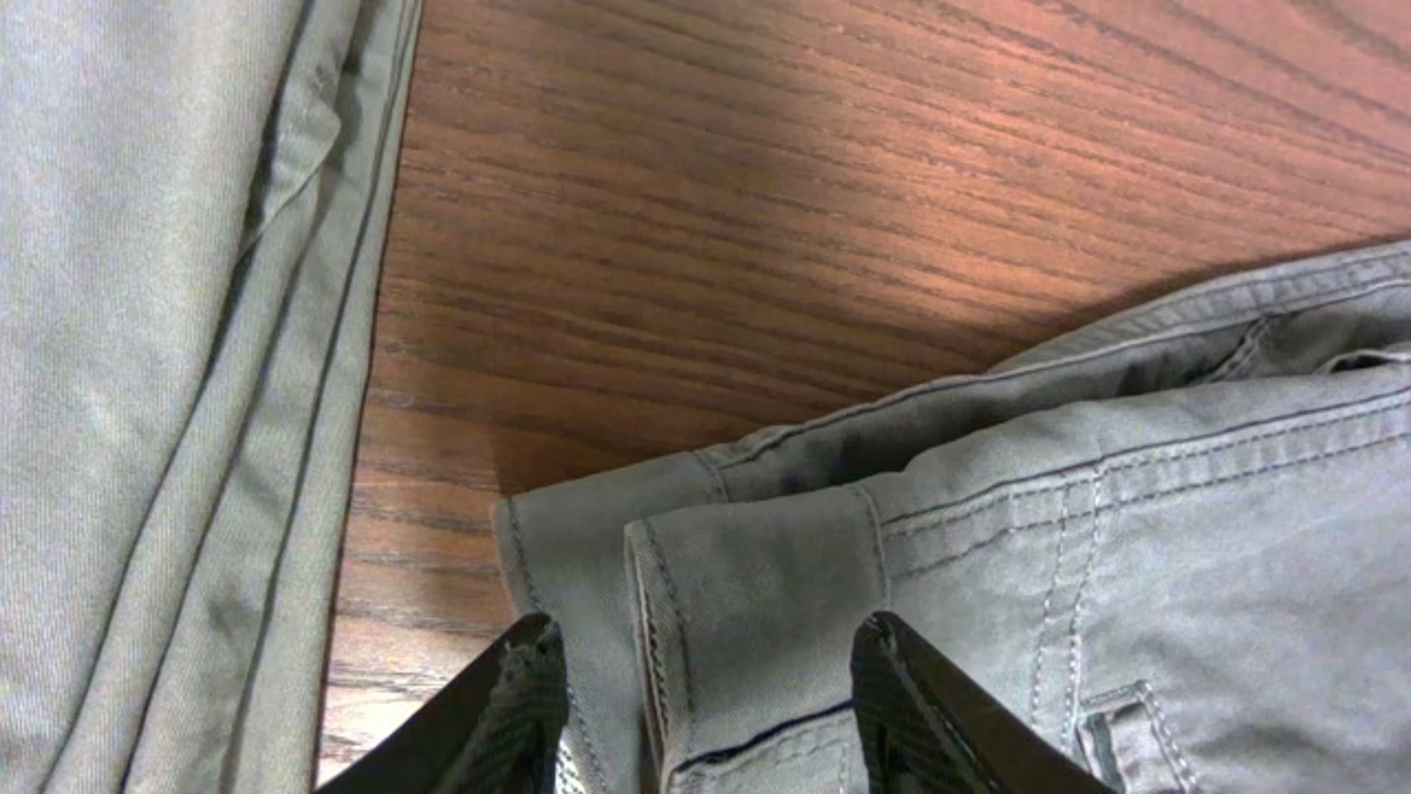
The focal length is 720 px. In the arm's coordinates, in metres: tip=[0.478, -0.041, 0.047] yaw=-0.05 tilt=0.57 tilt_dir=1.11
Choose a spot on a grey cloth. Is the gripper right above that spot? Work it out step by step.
Grey cloth: pixel (1118, 508)
Where the gripper would land: (693, 636)
Error right in the picture ≈ 0.093 m
Error up in the picture ≈ 0.015 m
Picture right, in the arm's axes = (cos(yaw), sin(yaw)) = (cos(-0.05), sin(-0.05)) = (0.999, -0.050)
Picture up, in the arm's axes = (-sin(yaw), cos(yaw)) = (0.050, 0.999)
Move = error right · picture right + error up · picture up = 0.093 · (0.999, -0.050) + 0.015 · (0.050, 0.999) = (0.094, 0.010) m
Target = tip + move = (0.478, -0.041) + (0.094, 0.010) = (0.572, -0.031) m
Distance to move = √(0.094² + 0.010²) = 0.095 m
Lined up (within 0.02 m)? 0.095 ≥ 0.02, so no
